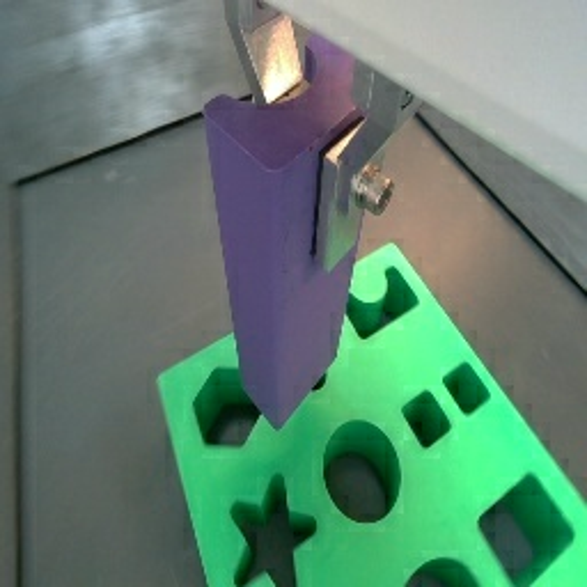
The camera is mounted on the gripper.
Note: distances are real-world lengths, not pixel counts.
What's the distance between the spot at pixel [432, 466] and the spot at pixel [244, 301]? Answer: The spot at pixel [432, 466] and the spot at pixel [244, 301] sit about 0.167 m from each other.
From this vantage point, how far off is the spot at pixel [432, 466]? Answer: In this image, the depth of the spot at pixel [432, 466] is roughly 0.245 m.
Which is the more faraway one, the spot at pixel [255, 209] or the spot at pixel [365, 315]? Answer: For the spot at pixel [255, 209] versus the spot at pixel [365, 315], the deeper object is the spot at pixel [365, 315].
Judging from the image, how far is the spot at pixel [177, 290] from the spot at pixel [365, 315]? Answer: Measured point to point, the spot at pixel [177, 290] and the spot at pixel [365, 315] are 0.199 m apart.
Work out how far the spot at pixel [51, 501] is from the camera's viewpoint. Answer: The range from the camera to the spot at pixel [51, 501] is 0.288 m.
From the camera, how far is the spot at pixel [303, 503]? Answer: The z-distance from the camera to the spot at pixel [303, 503] is 0.237 m.
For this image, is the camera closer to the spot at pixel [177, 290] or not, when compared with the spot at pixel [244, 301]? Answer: no
